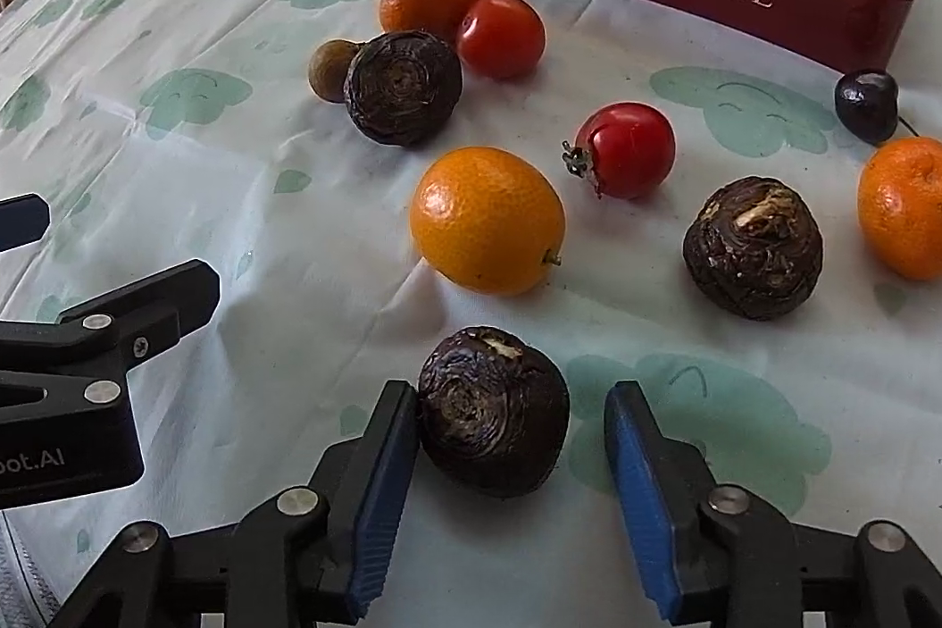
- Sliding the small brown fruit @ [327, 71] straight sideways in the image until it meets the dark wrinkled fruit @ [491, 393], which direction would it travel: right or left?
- right
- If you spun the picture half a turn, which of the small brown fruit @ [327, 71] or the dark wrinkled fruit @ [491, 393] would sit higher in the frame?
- the dark wrinkled fruit
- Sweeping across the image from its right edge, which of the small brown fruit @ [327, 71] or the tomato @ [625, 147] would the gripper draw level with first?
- the tomato
